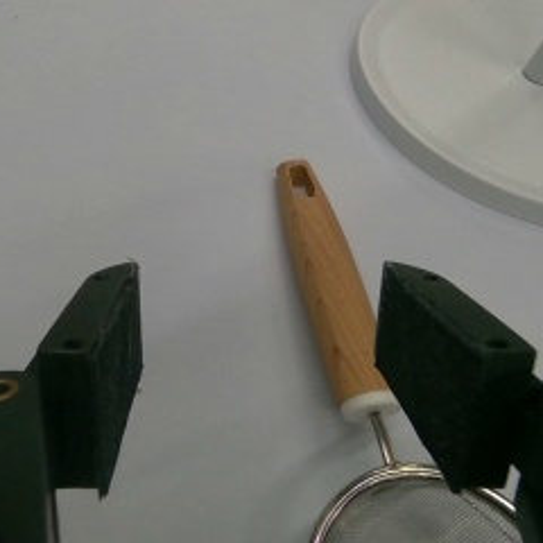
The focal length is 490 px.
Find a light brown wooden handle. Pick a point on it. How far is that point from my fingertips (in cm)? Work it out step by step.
Where the fingertips would meet: at (250, 304), depth: about 11.4 cm
Light brown wooden handle: at (326, 268), depth: about 18.1 cm
Ahead = object depth - fingertip depth = 18.1 - 11.4 = 6.7 cm
Right of the fingertips: about 3.4 cm
Down from the fingertips: about -0.9 cm
Straight-line distance = sqrt(ahead^2 + right^2 + down^2) = sqrt(6.7^2 + 3.4^2 + (-0.9)^2) = 7.6 cm
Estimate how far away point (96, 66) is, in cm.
27.2
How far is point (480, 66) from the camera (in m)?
0.28
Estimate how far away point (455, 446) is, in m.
0.08
